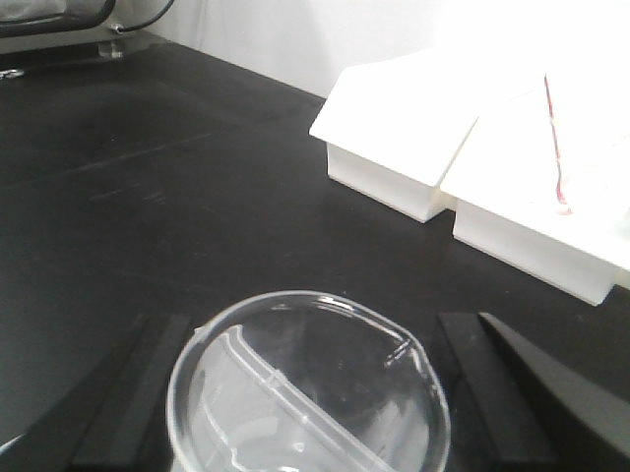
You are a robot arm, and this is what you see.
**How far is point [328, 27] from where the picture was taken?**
74.1 centimetres

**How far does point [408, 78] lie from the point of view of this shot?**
50.6 centimetres

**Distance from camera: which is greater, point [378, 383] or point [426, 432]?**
point [378, 383]

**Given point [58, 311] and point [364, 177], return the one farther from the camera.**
point [364, 177]

